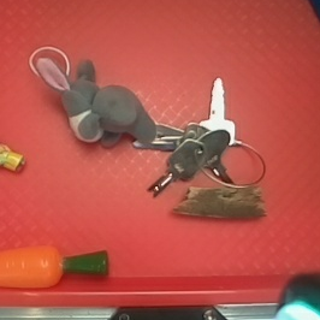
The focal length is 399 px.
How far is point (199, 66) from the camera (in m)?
0.30
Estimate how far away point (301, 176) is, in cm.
29.3
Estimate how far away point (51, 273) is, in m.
0.27
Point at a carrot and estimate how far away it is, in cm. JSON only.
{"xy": [16, 266], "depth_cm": 26.5}
